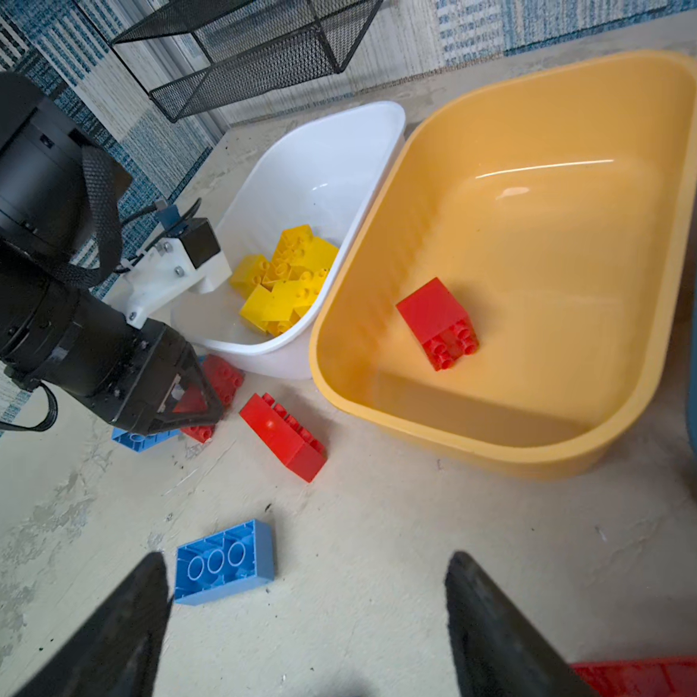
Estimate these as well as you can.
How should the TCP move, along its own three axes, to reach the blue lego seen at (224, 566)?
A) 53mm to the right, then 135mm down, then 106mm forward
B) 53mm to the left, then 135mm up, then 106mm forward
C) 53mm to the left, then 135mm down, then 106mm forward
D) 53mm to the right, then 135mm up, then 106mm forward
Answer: C)
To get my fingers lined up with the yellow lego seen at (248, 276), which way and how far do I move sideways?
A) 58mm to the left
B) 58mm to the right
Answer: A)
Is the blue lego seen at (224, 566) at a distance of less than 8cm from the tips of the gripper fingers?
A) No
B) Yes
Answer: A)
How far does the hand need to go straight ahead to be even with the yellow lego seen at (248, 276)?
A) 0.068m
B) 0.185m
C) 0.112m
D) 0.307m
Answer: D)
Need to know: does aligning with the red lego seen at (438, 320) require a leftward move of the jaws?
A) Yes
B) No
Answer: B)
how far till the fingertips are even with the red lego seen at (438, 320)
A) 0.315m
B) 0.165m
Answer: B)
